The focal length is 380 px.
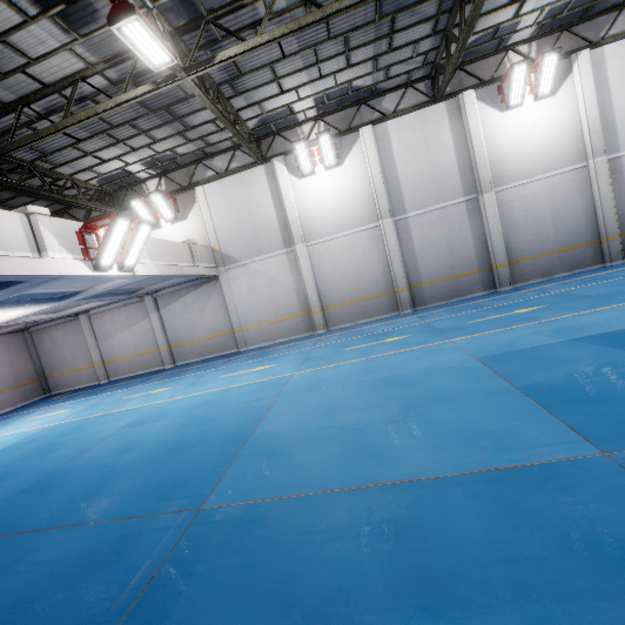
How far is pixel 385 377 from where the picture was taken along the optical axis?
7.51 meters

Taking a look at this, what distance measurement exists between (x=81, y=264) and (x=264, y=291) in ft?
30.7

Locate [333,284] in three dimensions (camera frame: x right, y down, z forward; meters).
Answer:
(0.88, -1.21, 17.29)

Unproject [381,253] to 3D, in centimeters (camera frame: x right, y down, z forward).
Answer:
(295, -255, 1690)

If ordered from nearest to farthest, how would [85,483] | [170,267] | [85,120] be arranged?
[85,483]
[85,120]
[170,267]

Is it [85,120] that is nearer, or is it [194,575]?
[194,575]

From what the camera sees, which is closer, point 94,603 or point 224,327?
point 94,603

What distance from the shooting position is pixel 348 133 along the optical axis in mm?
16590

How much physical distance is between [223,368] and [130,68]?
9.49 m

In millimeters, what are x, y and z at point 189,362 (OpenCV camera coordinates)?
(-6326, 2588, 18766)

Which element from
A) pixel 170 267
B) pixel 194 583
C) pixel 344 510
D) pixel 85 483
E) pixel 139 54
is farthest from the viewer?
pixel 170 267

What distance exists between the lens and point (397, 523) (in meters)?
3.09

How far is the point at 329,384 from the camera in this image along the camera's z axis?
799 cm

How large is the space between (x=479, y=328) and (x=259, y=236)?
10.9 meters

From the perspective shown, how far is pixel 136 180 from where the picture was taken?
58.9 feet

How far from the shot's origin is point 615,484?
9.89 feet

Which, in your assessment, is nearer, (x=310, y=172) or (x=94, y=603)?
(x=94, y=603)

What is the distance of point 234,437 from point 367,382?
285cm

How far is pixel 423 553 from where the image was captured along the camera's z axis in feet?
8.83

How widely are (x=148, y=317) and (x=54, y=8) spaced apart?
13.1 metres

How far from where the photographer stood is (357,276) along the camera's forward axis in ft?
56.2

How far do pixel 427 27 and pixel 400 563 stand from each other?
15234 millimetres

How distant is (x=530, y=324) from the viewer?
29.6ft
